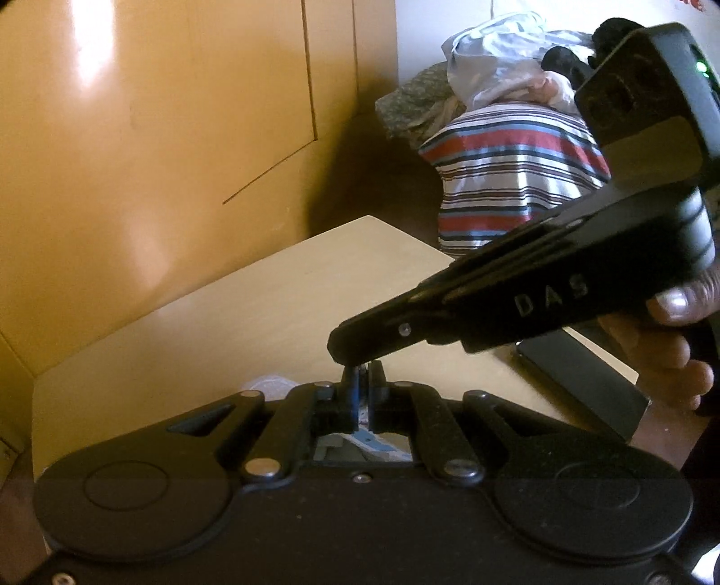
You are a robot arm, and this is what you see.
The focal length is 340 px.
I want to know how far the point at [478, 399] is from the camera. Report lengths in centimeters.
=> 8.8 cm.
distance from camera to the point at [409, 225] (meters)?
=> 1.056 m.
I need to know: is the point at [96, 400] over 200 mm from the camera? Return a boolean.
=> True
